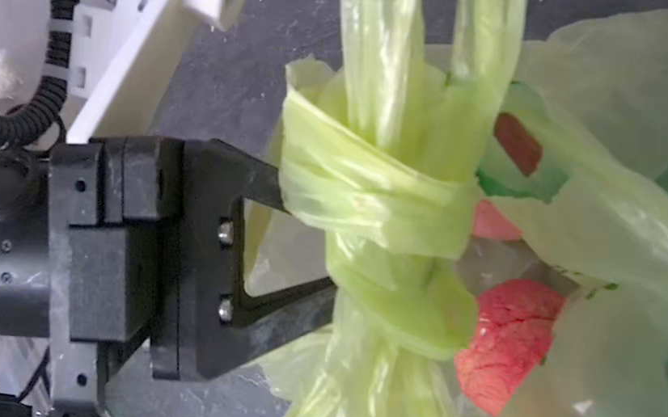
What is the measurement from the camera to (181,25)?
0.514 feet

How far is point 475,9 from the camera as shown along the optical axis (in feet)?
0.427

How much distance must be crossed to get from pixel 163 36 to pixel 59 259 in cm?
6.8

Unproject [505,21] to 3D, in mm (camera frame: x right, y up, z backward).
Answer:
(36, 39, -130)

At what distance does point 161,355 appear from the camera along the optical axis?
0.152 metres

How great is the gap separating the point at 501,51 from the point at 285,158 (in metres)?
0.054

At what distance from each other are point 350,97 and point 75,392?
0.316 feet

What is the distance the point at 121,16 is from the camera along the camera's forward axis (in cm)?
15.3

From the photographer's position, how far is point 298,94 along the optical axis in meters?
0.135

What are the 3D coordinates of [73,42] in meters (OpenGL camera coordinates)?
(-0.083, 0.049, -0.157)

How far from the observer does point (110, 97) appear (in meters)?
0.142

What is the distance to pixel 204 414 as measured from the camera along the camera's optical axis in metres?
0.431

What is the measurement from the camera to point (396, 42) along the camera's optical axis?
12.0 centimetres

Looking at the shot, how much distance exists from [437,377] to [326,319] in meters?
0.041

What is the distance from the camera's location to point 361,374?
14.6cm

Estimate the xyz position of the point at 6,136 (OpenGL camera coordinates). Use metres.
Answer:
(-0.099, 0.020, -0.147)
